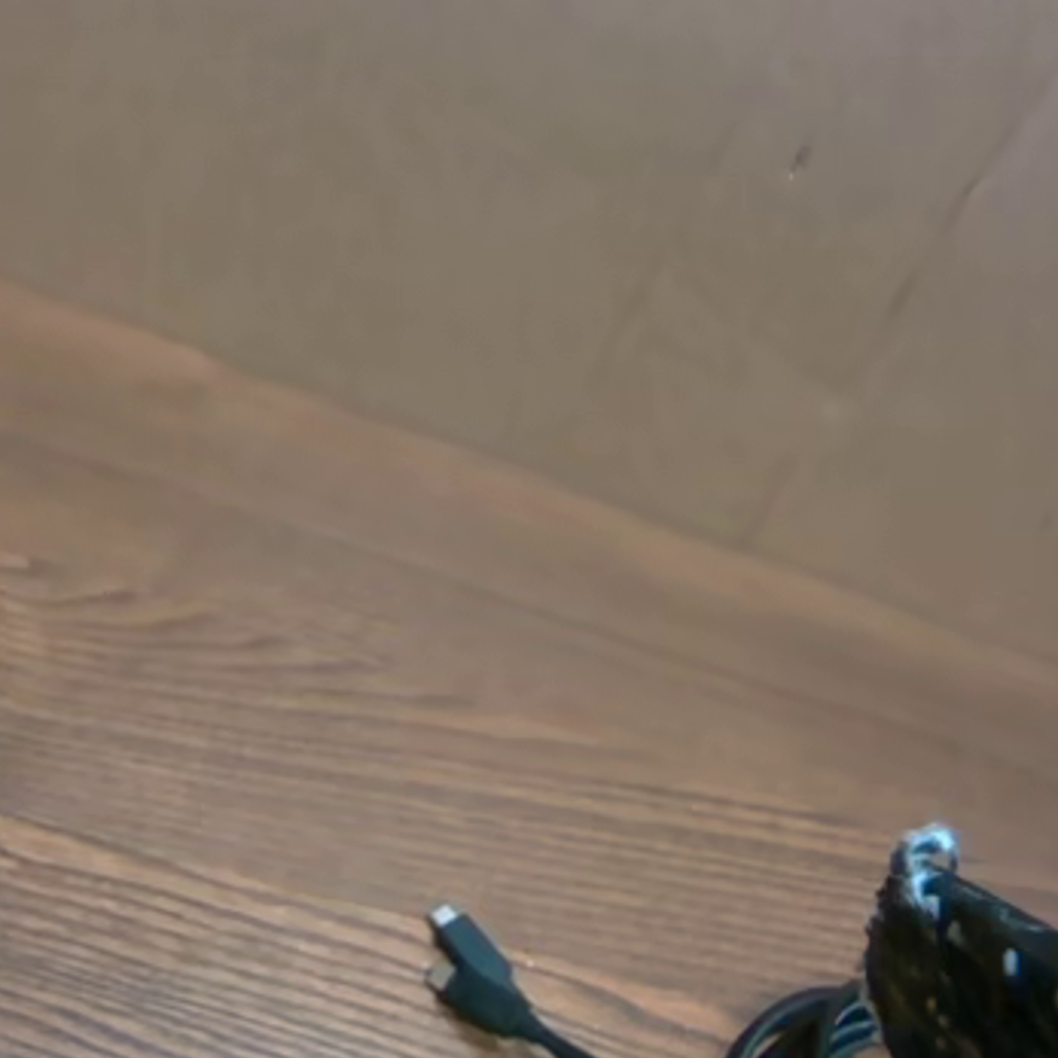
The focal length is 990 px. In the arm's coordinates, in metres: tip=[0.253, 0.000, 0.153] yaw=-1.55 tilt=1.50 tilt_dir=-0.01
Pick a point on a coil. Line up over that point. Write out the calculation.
Coil: pixel (788, 1050)
Spot straight below the gripper: below the image
Error right in the image ≈ 0.191 m
Error up in the image ≈ 0.120 m
Image right, in the arm's axes = (cos(yaw), sin(yaw)) = (cos(-1.55), sin(-1.55)) = (0.021, -1.000)
Image up, in the arm's axes = (-sin(yaw), cos(yaw)) = (1.000, 0.021)
Move = error right × image right + error up × image up = 0.191 × (0.021, -1.000) + 0.120 × (1.000, 0.021) = (0.124, -0.188) m
Goal = tip + move = (0.253, 0.000) + (0.124, -0.188) = (0.377, -0.188) m
Distance to move = √(0.124² + (-0.188)²) = 0.225 m
Lined up to begin with (within 0.02 m)? 0.225 ≥ 0.02, so no
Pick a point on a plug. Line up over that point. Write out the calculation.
Plug: pixel (474, 968)
Spot straight below the gripper: below the image
Error right in the image ≈ 0.086 m
Error up in the image ≈ 0.125 m
Image right, in the arm's axes = (cos(yaw), sin(yaw)) = (cos(-1.55), sin(-1.55)) = (0.021, -1.000)
Image up, in the arm's axes = (-sin(yaw), cos(yaw)) = (1.000, 0.021)
Move = error right × image right + error up × image up = 0.086 × (0.021, -1.000) + 0.125 × (1.000, 0.021) = (0.127, -0.083) m
Goal = tip + move = (0.253, 0.000) + (0.127, -0.083) = (0.380, -0.083) m
Distance to move = √(0.127² + (-0.083)²) = 0.152 m
Lined up to begin with (within 0.02 m)? 0.152 ≥ 0.02, so no
